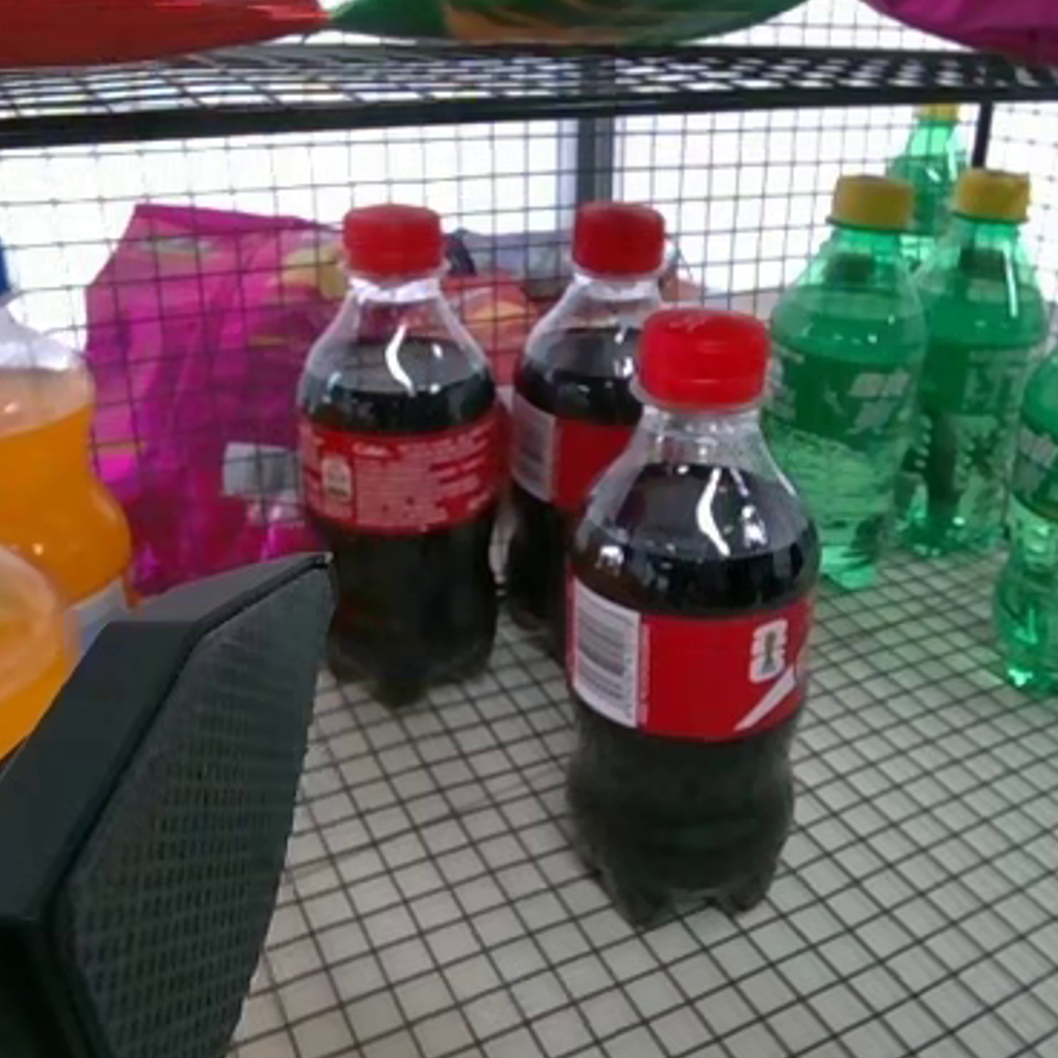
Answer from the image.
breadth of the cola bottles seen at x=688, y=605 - 58 millimeters
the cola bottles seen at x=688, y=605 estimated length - 152 millimeters
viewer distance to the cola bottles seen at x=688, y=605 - 256 millimeters
